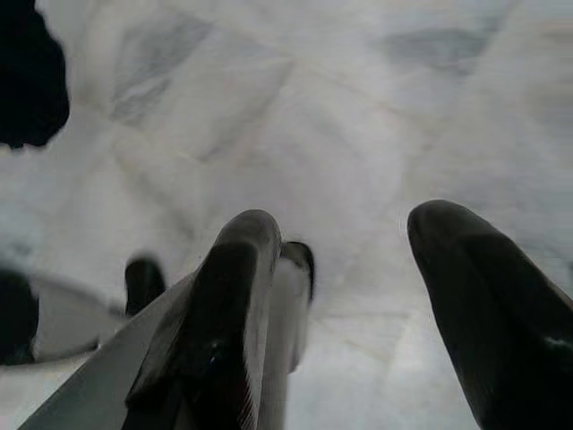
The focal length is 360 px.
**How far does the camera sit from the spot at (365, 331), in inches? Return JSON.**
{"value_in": 23.2}

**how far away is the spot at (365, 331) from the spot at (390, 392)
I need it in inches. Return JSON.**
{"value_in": 4.1}

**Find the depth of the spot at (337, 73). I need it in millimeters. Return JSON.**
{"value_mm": 601}

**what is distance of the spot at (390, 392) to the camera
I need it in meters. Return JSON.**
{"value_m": 0.580}

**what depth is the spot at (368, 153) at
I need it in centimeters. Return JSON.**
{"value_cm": 59.8}

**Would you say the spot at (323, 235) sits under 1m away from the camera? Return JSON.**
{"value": true}

